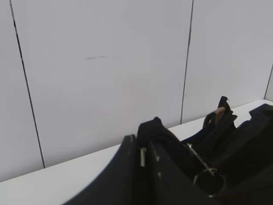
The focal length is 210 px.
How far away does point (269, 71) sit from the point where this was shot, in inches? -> Maybe 32 in.
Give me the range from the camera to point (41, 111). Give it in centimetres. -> Somewhere near 44 cm.
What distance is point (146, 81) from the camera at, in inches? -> Somewhere near 22 in.
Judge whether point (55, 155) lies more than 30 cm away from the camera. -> Yes.
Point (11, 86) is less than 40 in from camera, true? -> Yes.
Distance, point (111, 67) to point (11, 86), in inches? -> 8 in
